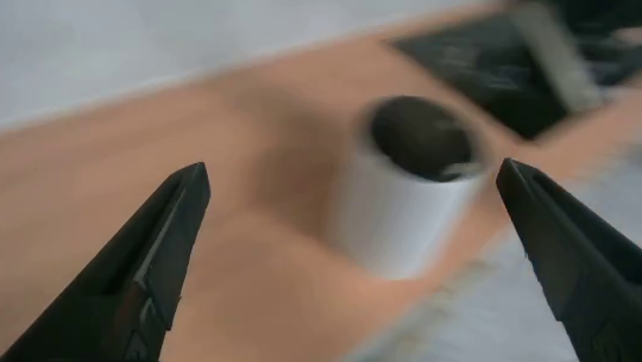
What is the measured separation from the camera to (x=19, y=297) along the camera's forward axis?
18.09 inches

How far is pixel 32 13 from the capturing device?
0.554 meters

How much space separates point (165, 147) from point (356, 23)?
0.607 metres

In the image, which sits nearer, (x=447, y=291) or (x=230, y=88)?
(x=447, y=291)

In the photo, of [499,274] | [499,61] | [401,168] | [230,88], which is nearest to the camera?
[401,168]

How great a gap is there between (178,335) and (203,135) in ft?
1.132

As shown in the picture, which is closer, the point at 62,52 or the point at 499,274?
the point at 62,52

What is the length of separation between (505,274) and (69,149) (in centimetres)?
146.8

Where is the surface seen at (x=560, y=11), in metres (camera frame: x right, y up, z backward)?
(0.586, 0.414, -0.934)

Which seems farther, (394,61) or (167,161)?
(394,61)

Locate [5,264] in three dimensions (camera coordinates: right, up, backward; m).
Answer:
(-0.396, -0.105, -0.483)

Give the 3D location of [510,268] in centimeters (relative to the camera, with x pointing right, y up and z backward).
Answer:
(73.6, -33.8, -146.8)

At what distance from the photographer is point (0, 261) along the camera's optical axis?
1.593ft

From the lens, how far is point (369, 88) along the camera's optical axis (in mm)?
836

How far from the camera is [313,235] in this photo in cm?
56.9

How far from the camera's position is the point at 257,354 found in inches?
17.74

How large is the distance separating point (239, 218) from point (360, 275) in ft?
0.639

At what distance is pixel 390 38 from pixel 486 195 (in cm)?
51.8

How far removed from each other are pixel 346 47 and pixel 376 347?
0.701m

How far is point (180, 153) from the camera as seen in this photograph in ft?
2.104

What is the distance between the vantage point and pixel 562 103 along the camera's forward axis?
916 millimetres

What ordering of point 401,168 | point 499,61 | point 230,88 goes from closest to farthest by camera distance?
point 401,168 < point 230,88 < point 499,61

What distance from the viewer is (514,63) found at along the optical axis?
3.305ft
